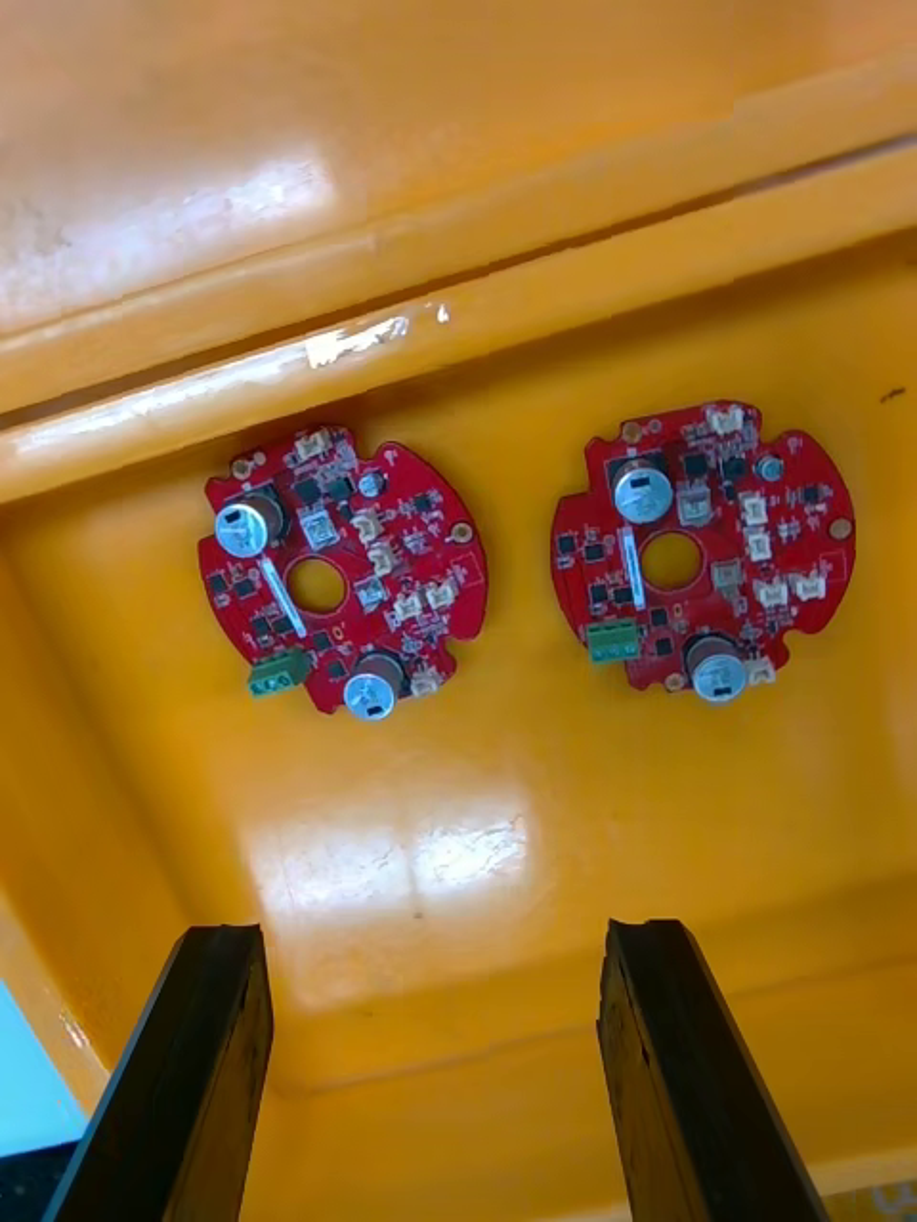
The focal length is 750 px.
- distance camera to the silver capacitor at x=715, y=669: 23.0 cm
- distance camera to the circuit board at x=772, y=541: 22.8 cm
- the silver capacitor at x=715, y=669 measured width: 1.6 cm
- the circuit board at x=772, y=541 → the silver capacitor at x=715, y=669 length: 4.3 cm
